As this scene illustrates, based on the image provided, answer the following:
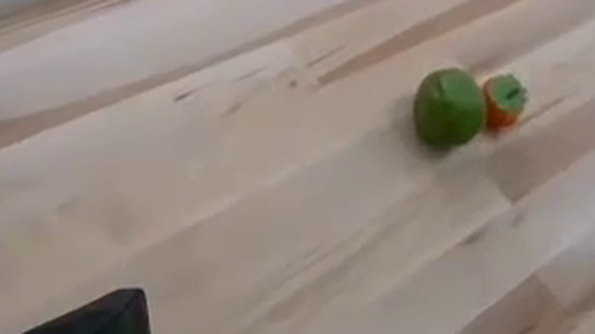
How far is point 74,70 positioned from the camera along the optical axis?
15.94 inches

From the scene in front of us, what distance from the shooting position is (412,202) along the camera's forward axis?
420 mm

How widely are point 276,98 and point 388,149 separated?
0.080 m

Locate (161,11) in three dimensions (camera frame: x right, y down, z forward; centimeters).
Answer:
(-8.7, -10.0, 44.1)

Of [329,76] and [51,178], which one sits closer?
[51,178]

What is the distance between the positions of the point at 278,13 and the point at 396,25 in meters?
0.089

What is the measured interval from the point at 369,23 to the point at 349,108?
7.9 centimetres

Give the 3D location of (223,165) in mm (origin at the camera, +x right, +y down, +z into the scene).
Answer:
(-44, 0, 399)

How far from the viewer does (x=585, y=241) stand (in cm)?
44.1

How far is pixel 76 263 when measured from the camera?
35.0cm

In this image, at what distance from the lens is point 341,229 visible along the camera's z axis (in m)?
0.398

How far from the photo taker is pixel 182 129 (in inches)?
15.90

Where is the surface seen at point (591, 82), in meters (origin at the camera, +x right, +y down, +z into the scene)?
(0.235, -0.067, 0.517)

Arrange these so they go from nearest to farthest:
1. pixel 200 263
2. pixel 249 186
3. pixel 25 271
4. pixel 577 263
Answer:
pixel 25 271, pixel 200 263, pixel 249 186, pixel 577 263

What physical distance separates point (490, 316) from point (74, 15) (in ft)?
1.040

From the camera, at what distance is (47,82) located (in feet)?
1.299

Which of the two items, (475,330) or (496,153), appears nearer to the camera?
(475,330)

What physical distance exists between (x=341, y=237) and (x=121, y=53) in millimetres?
176

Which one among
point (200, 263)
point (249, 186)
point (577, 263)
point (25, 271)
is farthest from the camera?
point (577, 263)

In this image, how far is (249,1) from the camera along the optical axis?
46.5 cm

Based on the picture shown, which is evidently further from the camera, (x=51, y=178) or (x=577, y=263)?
(x=577, y=263)

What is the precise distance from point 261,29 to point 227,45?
0.029 m

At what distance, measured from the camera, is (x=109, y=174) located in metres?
0.379
